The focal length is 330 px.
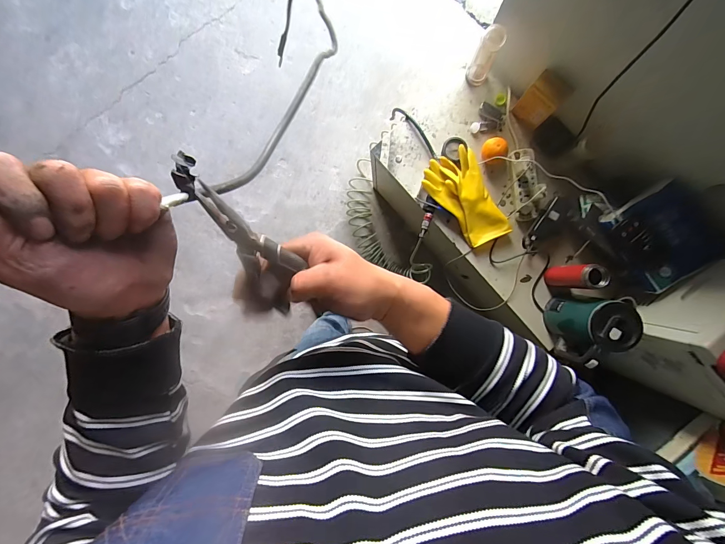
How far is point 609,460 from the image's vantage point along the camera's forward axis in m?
0.239

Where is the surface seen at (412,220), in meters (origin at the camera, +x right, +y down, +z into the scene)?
(0.178, -0.184, 1.180)

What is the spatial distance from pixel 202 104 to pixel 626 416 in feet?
5.153

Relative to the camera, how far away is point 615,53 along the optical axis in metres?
0.628

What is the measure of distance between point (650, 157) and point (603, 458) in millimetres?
718

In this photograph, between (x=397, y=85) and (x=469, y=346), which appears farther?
(x=397, y=85)

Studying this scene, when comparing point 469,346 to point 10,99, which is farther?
point 10,99

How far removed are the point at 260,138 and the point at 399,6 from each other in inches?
32.91

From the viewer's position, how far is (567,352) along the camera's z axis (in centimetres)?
71.7

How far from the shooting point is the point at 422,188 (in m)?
0.894

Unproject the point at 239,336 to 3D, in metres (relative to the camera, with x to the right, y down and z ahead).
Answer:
(-0.454, 0.239, 1.219)

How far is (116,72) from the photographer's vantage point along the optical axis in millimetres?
1231

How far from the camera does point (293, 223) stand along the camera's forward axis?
126.1 centimetres

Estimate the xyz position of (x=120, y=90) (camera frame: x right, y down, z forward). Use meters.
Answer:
(-0.904, -0.678, 1.234)

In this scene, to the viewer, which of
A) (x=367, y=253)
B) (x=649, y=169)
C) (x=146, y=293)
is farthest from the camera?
(x=367, y=253)

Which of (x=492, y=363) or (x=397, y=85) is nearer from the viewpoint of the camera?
(x=492, y=363)

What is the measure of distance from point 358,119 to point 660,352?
1.110 metres

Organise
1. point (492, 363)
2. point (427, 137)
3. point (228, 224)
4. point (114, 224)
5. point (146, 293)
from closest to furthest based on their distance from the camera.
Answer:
1. point (114, 224)
2. point (146, 293)
3. point (228, 224)
4. point (492, 363)
5. point (427, 137)

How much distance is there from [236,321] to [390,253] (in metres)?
0.613

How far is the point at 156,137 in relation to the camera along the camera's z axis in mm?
1229

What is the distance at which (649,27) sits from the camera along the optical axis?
21.96 inches

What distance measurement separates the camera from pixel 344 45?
1221mm

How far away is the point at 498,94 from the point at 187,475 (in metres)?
1.011
